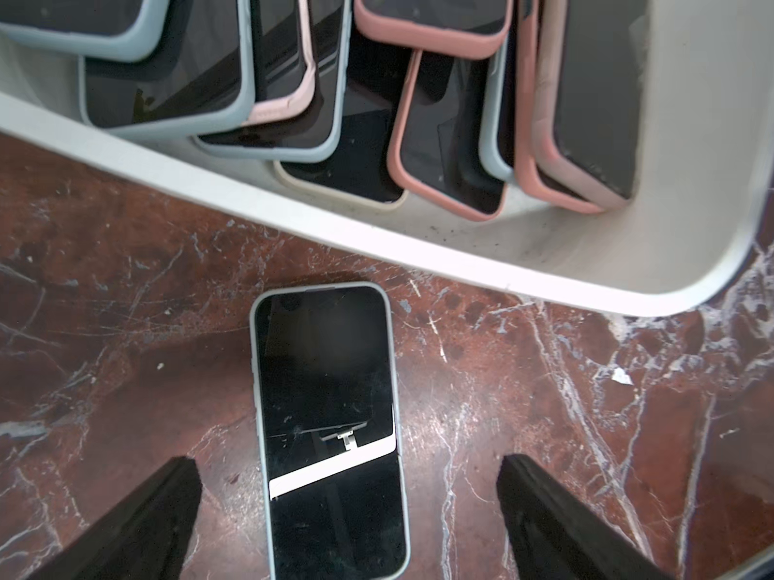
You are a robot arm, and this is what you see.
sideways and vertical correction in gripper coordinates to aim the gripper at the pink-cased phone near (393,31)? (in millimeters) 22 mm right / 121 mm up.
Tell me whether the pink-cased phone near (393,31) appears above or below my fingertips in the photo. Above.
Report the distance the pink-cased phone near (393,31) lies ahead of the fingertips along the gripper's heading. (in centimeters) Around 12.8 cm.
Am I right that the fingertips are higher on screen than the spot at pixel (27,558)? Yes.
